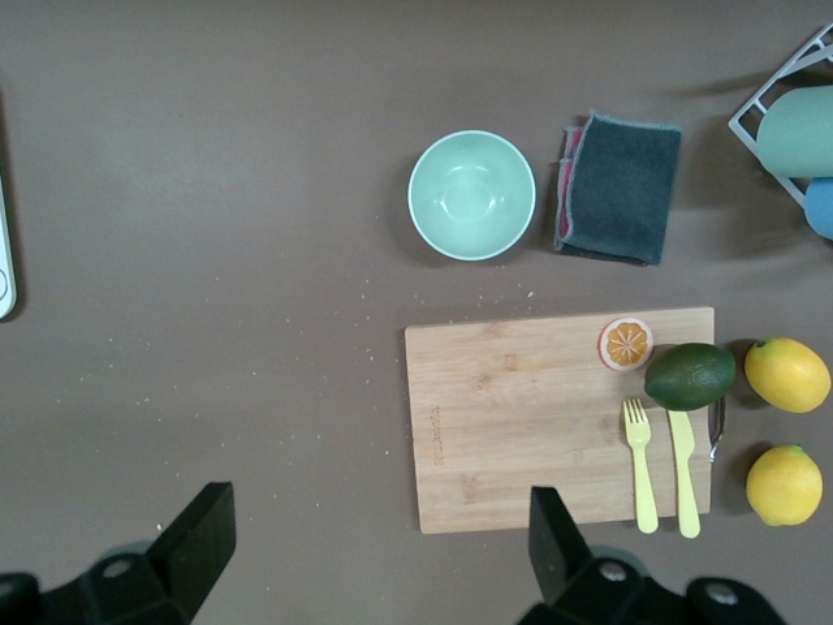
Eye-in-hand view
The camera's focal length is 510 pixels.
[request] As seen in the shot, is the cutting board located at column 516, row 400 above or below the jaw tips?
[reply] above
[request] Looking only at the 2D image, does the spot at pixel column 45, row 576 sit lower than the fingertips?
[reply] yes
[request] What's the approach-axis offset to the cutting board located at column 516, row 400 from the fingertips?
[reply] 373 millimeters
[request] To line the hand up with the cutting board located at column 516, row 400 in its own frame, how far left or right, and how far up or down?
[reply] right: 118 millimeters, down: 77 millimeters
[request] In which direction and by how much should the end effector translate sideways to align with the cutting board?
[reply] right: 118 millimeters
